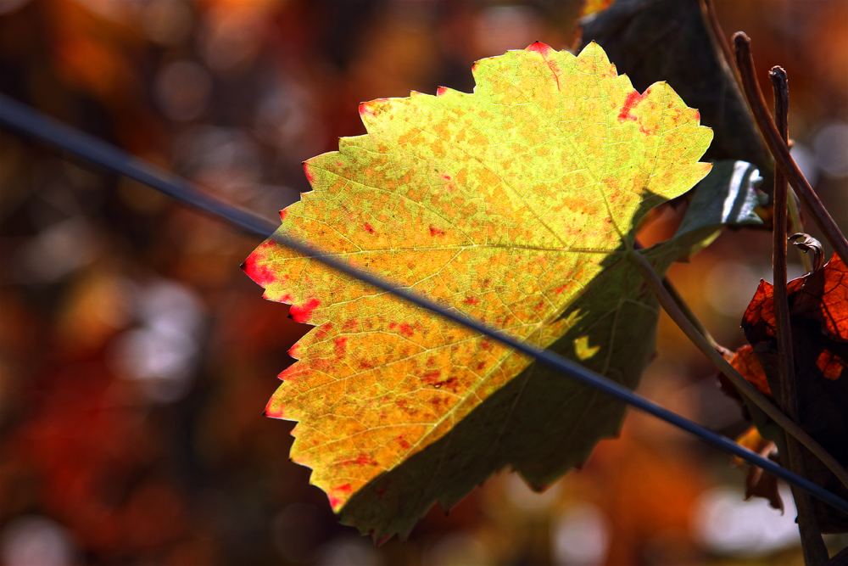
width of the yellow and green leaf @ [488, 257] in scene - 11.0cm
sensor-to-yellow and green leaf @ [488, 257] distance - 18.6cm
